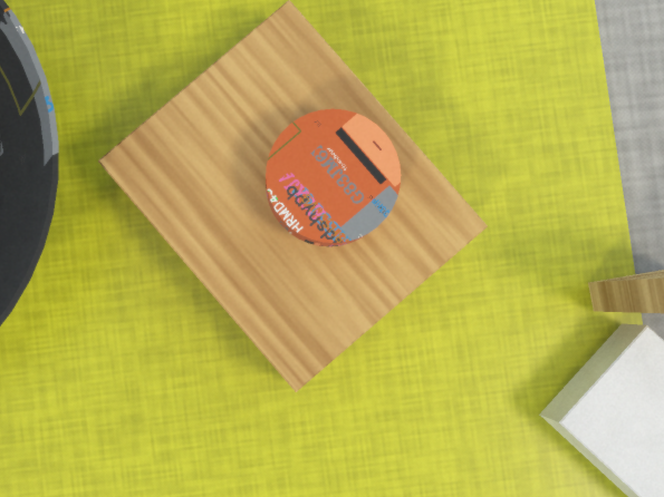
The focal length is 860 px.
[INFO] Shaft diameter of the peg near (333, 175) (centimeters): 4.0
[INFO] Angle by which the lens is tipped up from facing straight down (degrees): 6
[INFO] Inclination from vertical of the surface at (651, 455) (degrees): 90
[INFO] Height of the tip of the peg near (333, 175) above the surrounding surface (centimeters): 1.7
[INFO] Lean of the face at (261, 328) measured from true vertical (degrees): 90
